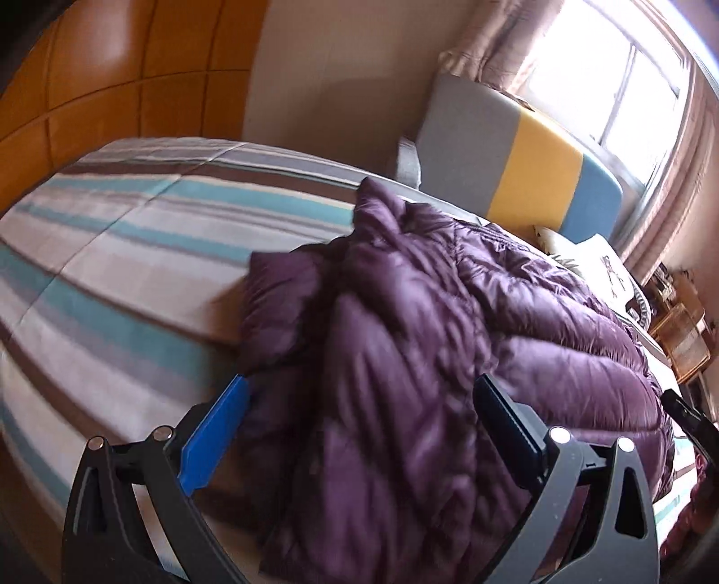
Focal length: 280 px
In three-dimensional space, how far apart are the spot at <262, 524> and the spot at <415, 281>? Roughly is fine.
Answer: Going straight from the spot at <262, 524> to the spot at <415, 281> covers 14 cm.
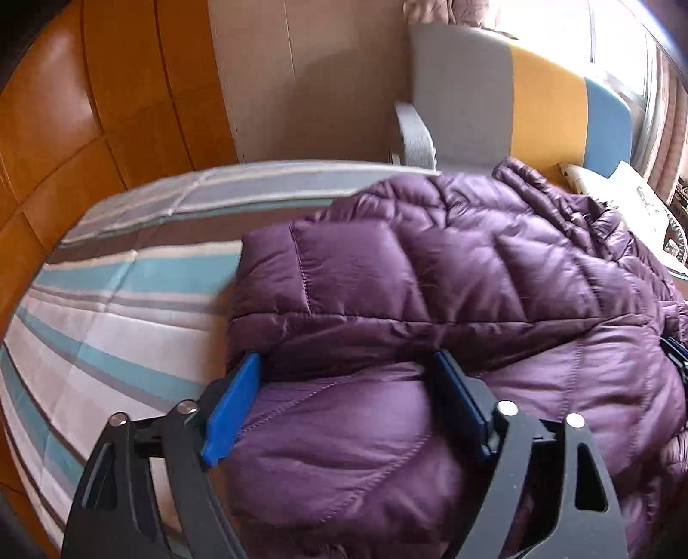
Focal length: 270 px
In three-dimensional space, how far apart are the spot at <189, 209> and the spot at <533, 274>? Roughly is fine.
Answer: Going straight from the spot at <189, 209> to the spot at <533, 274> covers 31 cm.
